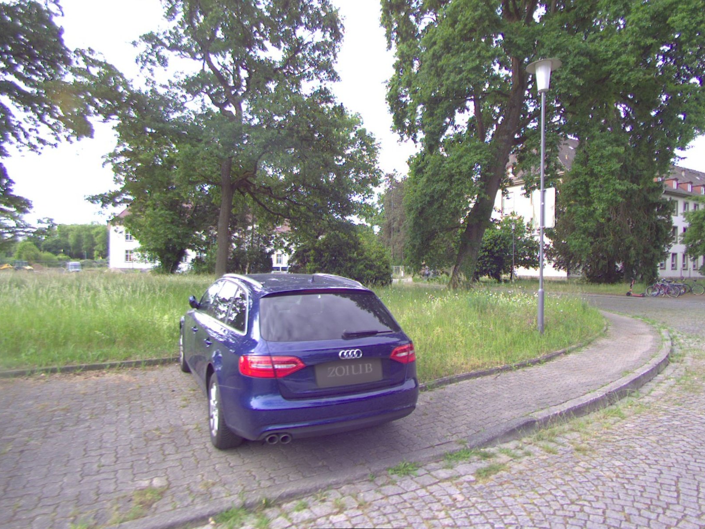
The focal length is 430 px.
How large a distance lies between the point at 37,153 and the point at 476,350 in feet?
96.3

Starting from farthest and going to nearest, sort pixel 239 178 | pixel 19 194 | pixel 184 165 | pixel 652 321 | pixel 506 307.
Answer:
pixel 19 194 > pixel 239 178 > pixel 184 165 > pixel 652 321 > pixel 506 307

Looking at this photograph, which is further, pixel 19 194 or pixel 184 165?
pixel 19 194

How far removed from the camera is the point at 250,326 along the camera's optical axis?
3.44 m

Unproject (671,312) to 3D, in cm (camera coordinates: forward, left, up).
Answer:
(1547, -1152, -168)

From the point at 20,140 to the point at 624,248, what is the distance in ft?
137

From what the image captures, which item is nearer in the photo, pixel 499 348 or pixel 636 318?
pixel 499 348

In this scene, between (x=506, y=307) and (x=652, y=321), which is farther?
(x=652, y=321)

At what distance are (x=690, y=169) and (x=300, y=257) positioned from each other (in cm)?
7677

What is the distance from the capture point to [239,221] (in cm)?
4368

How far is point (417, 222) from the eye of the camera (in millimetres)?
20488

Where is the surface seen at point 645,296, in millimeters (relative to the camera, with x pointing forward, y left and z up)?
(23305, -15958, -1674)

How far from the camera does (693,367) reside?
273 inches

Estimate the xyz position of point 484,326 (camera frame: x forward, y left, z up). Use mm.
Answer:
(7918, -2424, -1102)

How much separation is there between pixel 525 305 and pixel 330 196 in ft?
53.2

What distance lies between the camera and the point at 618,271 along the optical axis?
3953 cm

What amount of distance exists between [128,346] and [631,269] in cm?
3716

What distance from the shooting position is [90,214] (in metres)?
19.6

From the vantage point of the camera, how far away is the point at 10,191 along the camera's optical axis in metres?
24.2

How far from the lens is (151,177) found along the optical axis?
1918cm

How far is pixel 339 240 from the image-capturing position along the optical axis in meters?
26.0

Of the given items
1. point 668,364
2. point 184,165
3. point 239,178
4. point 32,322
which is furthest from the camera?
point 239,178

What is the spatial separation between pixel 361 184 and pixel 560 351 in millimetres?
38191
